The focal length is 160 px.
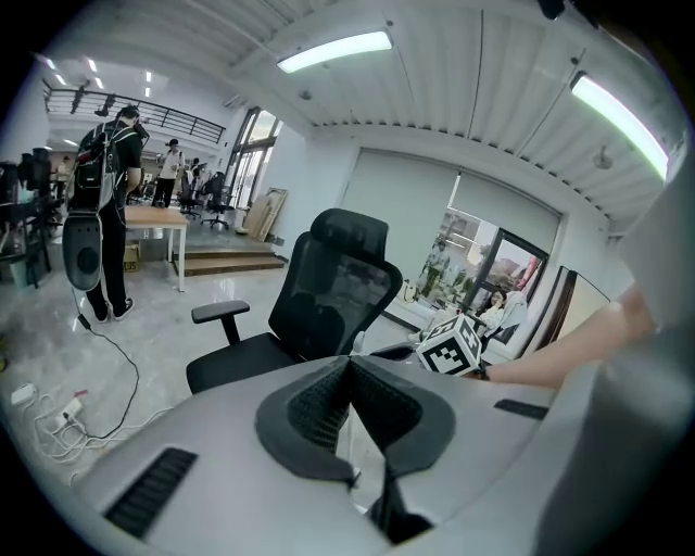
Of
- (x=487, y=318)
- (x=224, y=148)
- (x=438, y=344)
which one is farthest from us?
(x=224, y=148)

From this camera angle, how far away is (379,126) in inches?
85.18

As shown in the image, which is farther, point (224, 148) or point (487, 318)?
point (224, 148)

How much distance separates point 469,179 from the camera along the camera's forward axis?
197.3cm

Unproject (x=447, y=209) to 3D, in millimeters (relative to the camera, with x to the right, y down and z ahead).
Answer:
(1566, -1072, 2227)

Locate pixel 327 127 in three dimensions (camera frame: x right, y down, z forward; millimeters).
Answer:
(-400, -3000, 2596)

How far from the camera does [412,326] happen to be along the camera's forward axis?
2.443m

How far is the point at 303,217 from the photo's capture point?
3.160 m

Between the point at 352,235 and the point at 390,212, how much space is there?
2281 millimetres

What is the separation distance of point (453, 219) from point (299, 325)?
2.634m

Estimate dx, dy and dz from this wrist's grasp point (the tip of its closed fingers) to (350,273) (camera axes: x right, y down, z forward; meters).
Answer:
(0.003, -0.072, 0.574)

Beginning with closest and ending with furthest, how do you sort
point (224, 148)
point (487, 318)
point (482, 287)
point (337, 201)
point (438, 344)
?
point (438, 344) < point (487, 318) < point (482, 287) < point (337, 201) < point (224, 148)

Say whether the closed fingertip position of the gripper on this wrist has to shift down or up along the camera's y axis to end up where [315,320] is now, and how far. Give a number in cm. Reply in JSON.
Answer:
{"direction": "down", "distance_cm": 14.5}

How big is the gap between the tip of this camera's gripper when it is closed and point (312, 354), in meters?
0.725

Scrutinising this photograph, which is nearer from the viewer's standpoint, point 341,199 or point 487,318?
point 487,318

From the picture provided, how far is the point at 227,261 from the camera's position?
2.301 metres

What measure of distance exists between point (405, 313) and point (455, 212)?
5.820ft

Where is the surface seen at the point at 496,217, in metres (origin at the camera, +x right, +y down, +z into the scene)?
(2.243, -0.902, 1.888)

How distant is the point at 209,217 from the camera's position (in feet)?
11.205

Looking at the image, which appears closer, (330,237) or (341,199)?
(330,237)

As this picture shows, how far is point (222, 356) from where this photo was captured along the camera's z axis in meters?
0.586

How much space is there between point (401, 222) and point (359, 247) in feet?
7.317

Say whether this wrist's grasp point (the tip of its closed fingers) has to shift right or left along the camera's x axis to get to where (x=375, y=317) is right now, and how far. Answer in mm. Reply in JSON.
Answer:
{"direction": "right", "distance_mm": 104}

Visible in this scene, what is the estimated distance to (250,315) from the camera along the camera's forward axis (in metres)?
1.571

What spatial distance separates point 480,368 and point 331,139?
3829 mm

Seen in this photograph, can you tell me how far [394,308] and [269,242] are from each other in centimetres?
305.7

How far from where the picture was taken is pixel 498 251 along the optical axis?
1992mm
